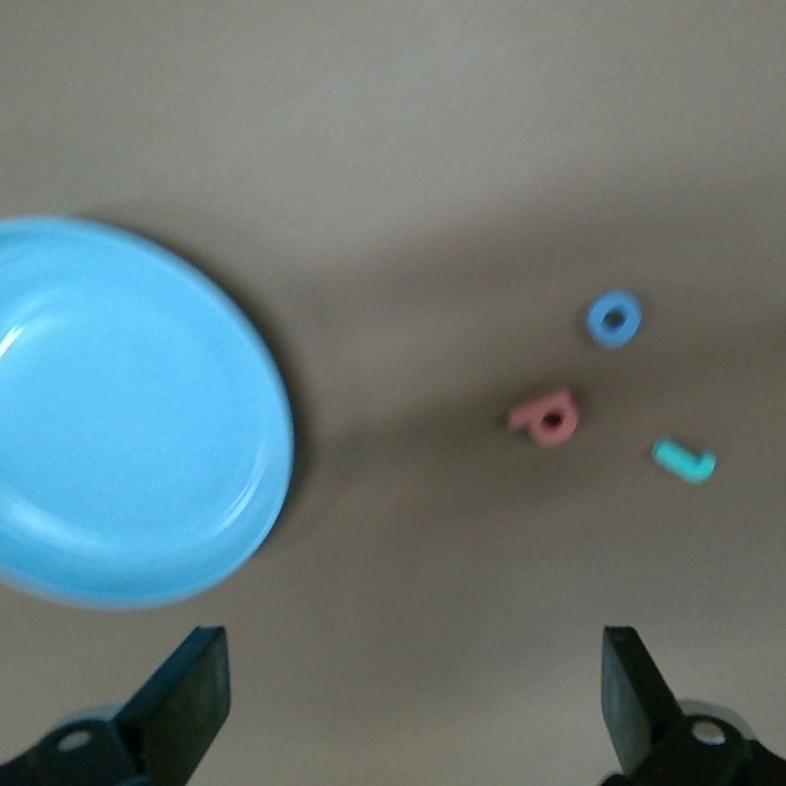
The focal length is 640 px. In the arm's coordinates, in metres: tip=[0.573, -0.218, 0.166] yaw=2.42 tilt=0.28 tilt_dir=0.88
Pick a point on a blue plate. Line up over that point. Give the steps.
Blue plate: pixel (112, 416)
Where the gripper would land: (433, 397)
Offset right in the image ≈ -0.164 m
Offset up in the image ≈ -0.004 m
Image right, in the arm's axes = (cos(yaw), sin(yaw)) = (cos(2.42), sin(2.42)) = (-0.751, 0.661)
Image up, in the arm's axes = (-sin(yaw), cos(yaw)) = (-0.661, -0.751)
Move = offset right · image right + offset up · image up = -0.164 · (-0.751, 0.661) + (-0.004) · (-0.661, -0.751) = (0.126, -0.105) m
New position = tip + move = (0.573, -0.218) + (0.126, -0.105) = (0.699, -0.323) m
Length of the move = √(0.126² + (-0.105)²) = 0.164 m
Lined up before moving (within 0.02 m)? 0.164 ≥ 0.02, so no
